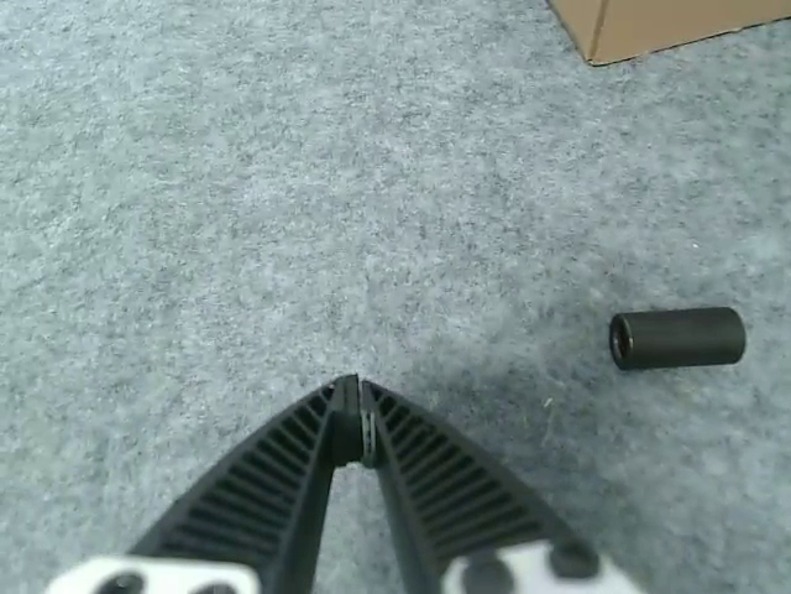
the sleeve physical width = 0.7 inches
